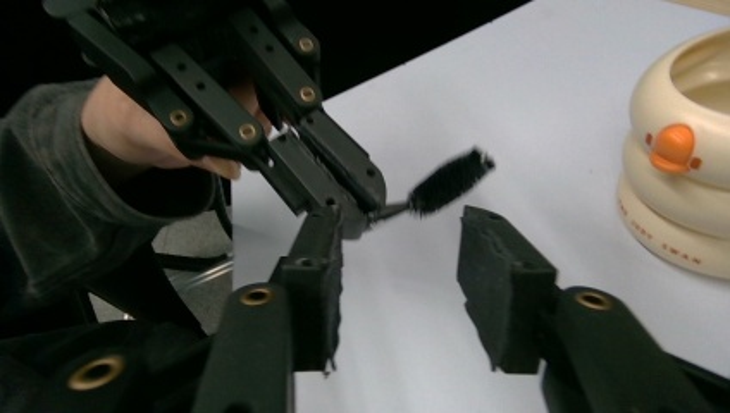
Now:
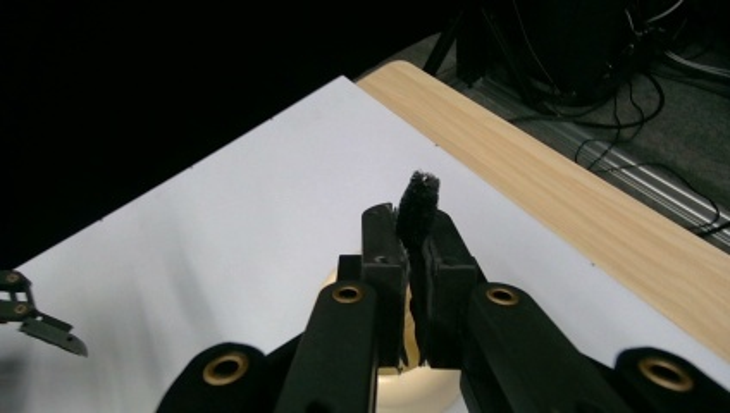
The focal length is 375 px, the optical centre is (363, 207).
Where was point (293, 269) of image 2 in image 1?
[533, 137]
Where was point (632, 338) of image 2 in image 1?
out of view
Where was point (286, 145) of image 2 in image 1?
[513, 39]
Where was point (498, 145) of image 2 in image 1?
out of view
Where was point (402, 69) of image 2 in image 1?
out of view
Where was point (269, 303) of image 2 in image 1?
[505, 165]
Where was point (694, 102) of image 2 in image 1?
out of view
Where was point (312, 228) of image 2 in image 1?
[555, 102]
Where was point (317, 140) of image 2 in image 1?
[553, 32]
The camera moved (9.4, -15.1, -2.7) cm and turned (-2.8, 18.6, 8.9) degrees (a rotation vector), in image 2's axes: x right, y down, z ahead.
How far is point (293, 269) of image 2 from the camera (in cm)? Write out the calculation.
Match in image 1: (533, 137)
Lens distortion: small
Corrected for the turn = (533, 137) rotated by (2.8, -18.6, -8.9) degrees = (390, 110)
Parallax in y = 110 − 269 = -159 px
Pixels from centre = 110 − 207 = -97 px
Depth = (focal length × move down − pixels from centre × move ahead) ÷ parallax = (375 × (-15.1) − (-97) × (-2.7)) ÷ (-159) = (-5662.5 − 261.9) ÷ (-159) = -5924.4 ÷ (-159) = 37.3 cm
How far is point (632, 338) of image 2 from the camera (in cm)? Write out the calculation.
Match in image 1: out of view, so can't triangulate
Depth ≈ 27.6 cm
